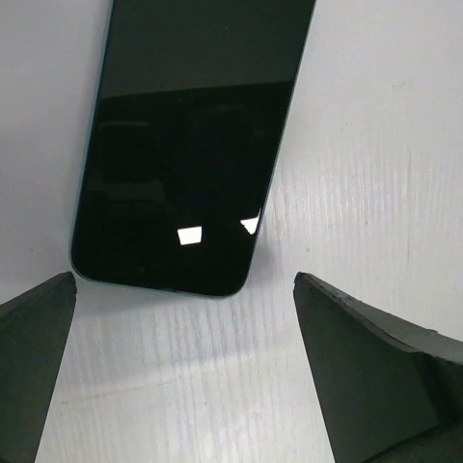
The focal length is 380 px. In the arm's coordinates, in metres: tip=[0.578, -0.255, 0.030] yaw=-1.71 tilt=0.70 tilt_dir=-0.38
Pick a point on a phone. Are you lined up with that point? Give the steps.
Phone: at (186, 145)
Spot straight below the gripper: (183, 280)
Error right in the picture ~ 0.001 m
Error up in the picture ~ 0.053 m
Picture right, in the arm's axes = (cos(yaw), sin(yaw)) = (cos(-1.71), sin(-1.71)) = (-0.139, -0.990)
Picture up, in the arm's axes = (-sin(yaw), cos(yaw)) = (0.990, -0.139)
Move = error right * picture right + error up * picture up = 0.001 * (-0.139, -0.990) + 0.053 * (0.990, -0.139) = (0.052, -0.008) m
New position = tip + move = (0.578, -0.255) + (0.052, -0.008) = (0.630, -0.263) m
Length of the move = sqrt(0.052**2 + (-0.008)**2) = 0.053 m
Lined up (within 0.02 m)? 0.053 >= 0.02, so no
